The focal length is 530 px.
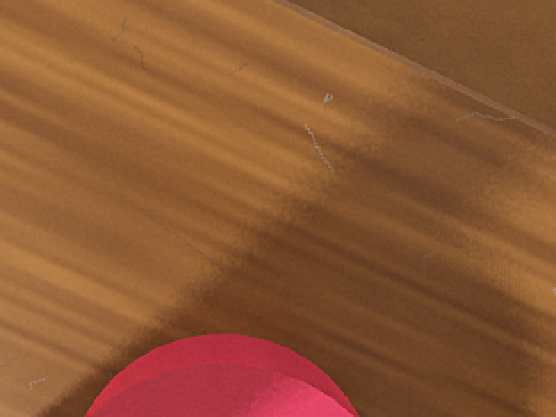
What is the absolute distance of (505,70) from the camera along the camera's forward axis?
0.659m

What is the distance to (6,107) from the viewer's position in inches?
3.62

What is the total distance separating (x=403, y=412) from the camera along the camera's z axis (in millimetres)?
99

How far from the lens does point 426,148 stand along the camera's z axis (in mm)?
100

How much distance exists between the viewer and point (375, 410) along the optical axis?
0.099m

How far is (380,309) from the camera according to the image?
0.099 m

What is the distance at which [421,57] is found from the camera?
2.367ft

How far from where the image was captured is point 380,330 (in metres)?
0.099

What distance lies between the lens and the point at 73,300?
3.66 inches
